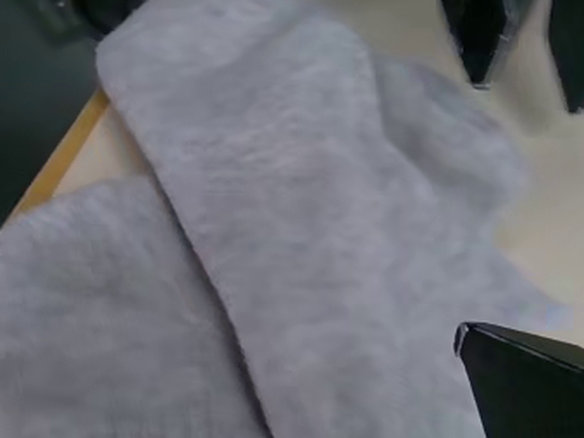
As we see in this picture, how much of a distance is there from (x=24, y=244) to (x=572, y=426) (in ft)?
0.381

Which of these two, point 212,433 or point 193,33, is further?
point 193,33

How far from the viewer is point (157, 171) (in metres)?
0.169

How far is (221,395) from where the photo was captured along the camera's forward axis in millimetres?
129

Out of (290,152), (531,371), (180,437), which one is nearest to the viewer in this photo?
(531,371)

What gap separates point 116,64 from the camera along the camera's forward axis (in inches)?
7.66

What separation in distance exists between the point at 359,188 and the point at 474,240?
3.2 cm

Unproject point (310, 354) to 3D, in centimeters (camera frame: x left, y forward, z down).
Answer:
(-0.4, 14.0, 2.8)

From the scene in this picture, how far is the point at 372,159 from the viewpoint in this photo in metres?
0.187

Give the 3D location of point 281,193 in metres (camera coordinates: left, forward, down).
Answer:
(0.003, 0.168, -0.006)

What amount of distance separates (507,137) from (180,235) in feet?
0.353

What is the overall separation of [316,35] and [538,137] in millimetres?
74

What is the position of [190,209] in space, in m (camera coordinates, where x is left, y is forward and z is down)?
(0.024, 0.159, -0.002)

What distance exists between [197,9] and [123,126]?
47 millimetres

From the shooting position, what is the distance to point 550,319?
0.568ft

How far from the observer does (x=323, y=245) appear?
0.162m

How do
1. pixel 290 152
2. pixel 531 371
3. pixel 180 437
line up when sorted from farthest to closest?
pixel 290 152, pixel 180 437, pixel 531 371

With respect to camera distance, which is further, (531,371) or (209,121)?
(209,121)

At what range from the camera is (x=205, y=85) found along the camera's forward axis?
0.624 ft

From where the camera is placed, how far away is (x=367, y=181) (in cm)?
18.0

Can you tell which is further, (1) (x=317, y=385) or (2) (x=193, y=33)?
(2) (x=193, y=33)

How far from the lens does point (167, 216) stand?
158 mm
